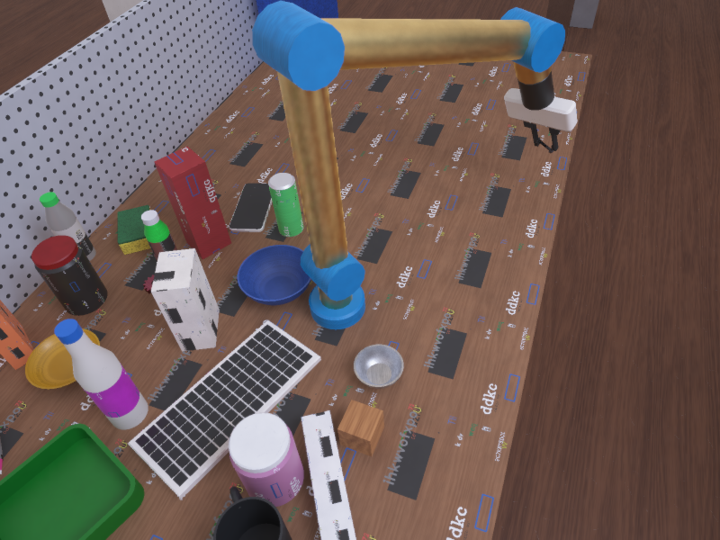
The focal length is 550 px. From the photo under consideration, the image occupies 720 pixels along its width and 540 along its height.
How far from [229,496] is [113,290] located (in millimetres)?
506

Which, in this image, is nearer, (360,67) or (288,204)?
(360,67)

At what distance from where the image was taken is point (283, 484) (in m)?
0.74

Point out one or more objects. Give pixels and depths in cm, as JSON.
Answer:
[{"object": "mug", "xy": [250, 520], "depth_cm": 74.8}, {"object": "keyboard", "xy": [221, 406], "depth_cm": 88.1}, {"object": "box", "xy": [185, 299], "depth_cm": 88.0}, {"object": "bowl", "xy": [274, 274], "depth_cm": 108.5}]

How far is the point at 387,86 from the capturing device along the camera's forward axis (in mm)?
1559

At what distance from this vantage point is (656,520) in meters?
1.44

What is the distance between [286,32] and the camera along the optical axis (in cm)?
61.1

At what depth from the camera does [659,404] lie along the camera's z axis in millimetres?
1658

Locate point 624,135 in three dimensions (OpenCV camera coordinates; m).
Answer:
(1.238, -0.631, 2.587)

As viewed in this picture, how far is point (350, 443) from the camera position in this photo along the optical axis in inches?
32.37

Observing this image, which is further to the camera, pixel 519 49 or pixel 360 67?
pixel 519 49

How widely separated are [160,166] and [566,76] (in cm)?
113.8

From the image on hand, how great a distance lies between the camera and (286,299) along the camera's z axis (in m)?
0.99

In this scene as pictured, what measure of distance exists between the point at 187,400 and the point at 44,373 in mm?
279

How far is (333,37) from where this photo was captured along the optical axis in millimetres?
628

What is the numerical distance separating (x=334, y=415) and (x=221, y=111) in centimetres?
99.1

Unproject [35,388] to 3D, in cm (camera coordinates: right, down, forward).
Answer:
(-55.6, 20.3, 94.5)

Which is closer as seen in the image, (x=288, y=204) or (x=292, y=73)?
(x=292, y=73)
